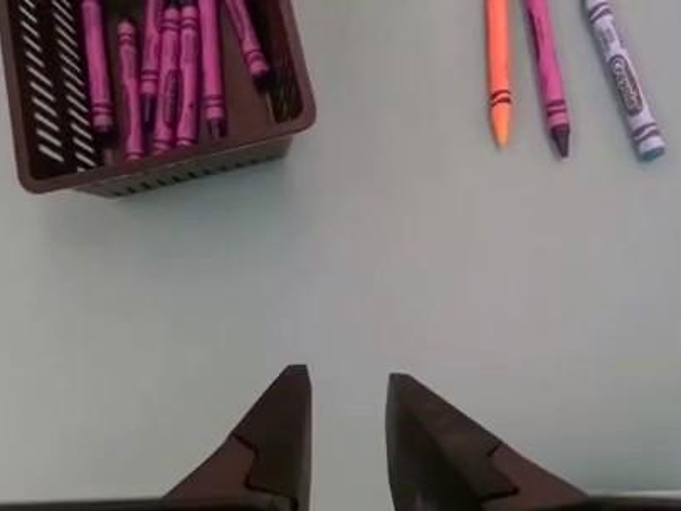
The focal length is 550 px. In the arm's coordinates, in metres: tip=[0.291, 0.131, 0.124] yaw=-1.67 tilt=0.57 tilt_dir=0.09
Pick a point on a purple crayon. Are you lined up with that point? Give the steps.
Purple crayon: pixel (126, 27)
Spot straight below the gripper: (360, 410)
Error right in the image ≈ -0.107 m
Error up in the image ≈ 0.176 m
Image right, in the arm's axes = (cos(yaw), sin(yaw)) = (cos(-1.67), sin(-1.67)) = (-0.099, -0.995)
Image up, in the arm's axes = (-sin(yaw), cos(yaw)) = (0.995, -0.099)
Move = error right * image right + error up * image up = -0.107 * (-0.099, -0.995) + 0.176 * (0.995, -0.099) = (0.186, 0.089) m
New position = tip + move = (0.291, 0.131) + (0.186, 0.089) = (0.477, 0.220) m
Length of the move = sqrt(0.186^2 + 0.089^2) = 0.206 m
Lined up (within 0.02 m)? 0.206 >= 0.02, so no
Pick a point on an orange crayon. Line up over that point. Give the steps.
Orange crayon: pixel (503, 86)
Spot straight below the gripper: (360, 410)
Error right in the image ≈ 0.065 m
Error up in the image ≈ 0.140 m
Image right, in the arm's axes = (cos(yaw), sin(yaw)) = (cos(-1.67), sin(-1.67)) = (-0.099, -0.995)
Image up, in the arm's axes = (-sin(yaw), cos(yaw)) = (0.995, -0.099)
Move = error right * image right + error up * image up = 0.065 * (-0.099, -0.995) + 0.140 * (0.995, -0.099) = (0.133, -0.079) m
New position = tip + move = (0.291, 0.131) + (0.133, -0.079) = (0.424, 0.052) m
Length of the move = sqrt(0.133^2 + (-0.079)^2) = 0.155 m
Lined up before the move (within 0.02 m)? 0.155 >= 0.02, so no
